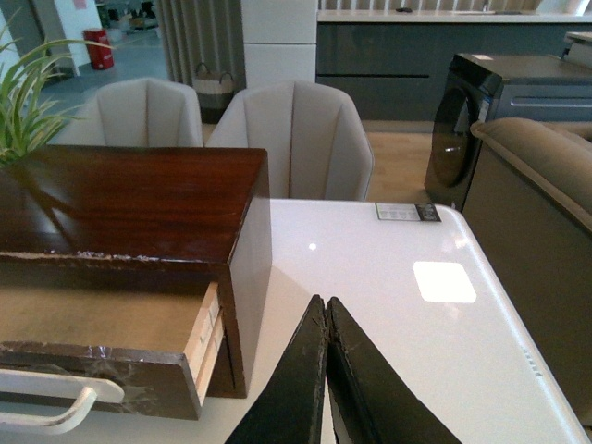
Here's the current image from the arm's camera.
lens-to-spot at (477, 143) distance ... 1.598 m
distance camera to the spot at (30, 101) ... 0.639 m
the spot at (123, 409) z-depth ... 0.277 m
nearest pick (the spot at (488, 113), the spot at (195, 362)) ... the spot at (195, 362)
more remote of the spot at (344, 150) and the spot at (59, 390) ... the spot at (344, 150)
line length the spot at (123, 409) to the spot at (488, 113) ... 1.649 m
